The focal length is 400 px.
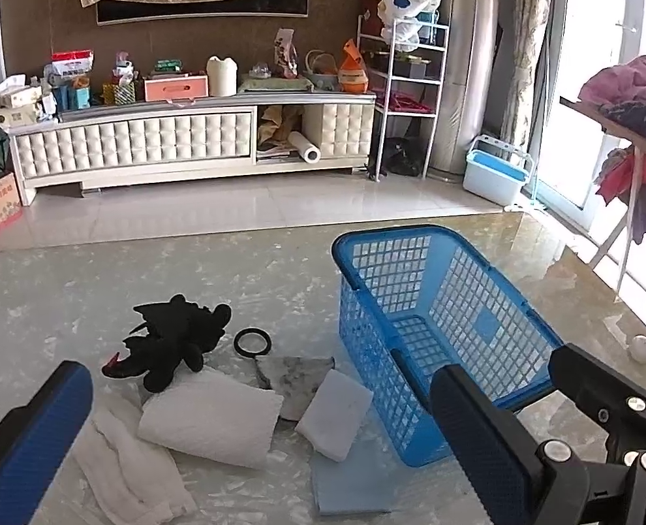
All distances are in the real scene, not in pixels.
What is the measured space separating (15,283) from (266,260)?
0.419 meters

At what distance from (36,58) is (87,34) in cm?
29.4

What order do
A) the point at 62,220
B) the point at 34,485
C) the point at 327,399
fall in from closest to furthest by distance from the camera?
the point at 34,485 < the point at 327,399 < the point at 62,220

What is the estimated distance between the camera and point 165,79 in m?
1.404

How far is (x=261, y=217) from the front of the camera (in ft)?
5.183

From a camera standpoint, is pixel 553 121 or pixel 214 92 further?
pixel 553 121

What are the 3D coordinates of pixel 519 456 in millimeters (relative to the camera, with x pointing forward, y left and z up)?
(70, -43, -40)

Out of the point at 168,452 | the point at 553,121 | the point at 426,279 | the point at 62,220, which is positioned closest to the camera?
the point at 168,452

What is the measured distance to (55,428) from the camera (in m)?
0.074

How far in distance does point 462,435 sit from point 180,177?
69.96 inches

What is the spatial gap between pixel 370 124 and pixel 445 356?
5.236 feet

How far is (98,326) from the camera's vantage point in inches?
18.40

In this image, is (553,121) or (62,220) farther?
(553,121)

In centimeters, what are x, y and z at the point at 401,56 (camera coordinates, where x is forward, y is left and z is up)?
(166.5, -39.8, 94.2)

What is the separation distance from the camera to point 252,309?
54.0 cm

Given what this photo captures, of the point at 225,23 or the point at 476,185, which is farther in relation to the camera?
the point at 476,185

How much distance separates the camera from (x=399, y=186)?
1.964m

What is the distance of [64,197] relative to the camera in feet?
5.050

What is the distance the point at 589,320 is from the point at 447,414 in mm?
657

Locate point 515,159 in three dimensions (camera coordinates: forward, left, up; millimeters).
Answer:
(1966, -1074, 543)

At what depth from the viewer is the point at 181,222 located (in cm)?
148.1

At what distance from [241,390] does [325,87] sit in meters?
1.656

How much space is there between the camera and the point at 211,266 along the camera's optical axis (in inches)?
23.78
